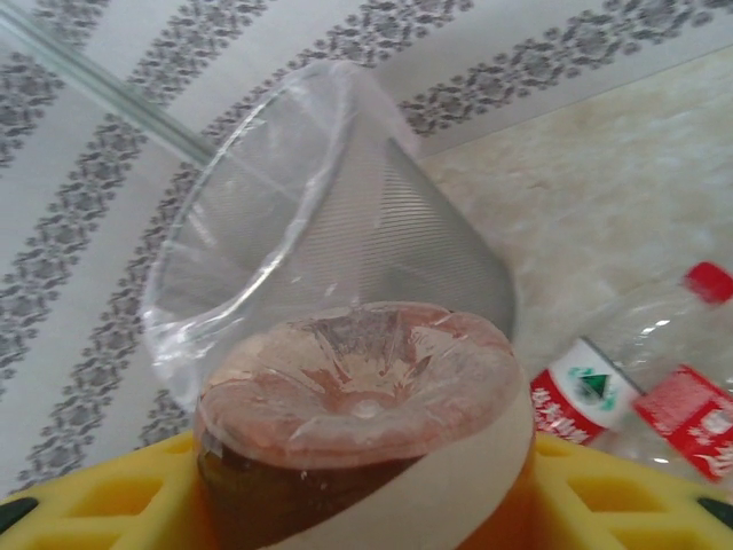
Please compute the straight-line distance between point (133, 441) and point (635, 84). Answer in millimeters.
851
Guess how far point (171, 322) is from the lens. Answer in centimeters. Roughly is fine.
34
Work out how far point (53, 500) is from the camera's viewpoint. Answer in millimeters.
63
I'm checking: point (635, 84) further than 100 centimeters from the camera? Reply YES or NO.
NO
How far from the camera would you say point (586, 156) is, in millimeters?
492
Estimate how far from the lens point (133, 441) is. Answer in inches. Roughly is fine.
28
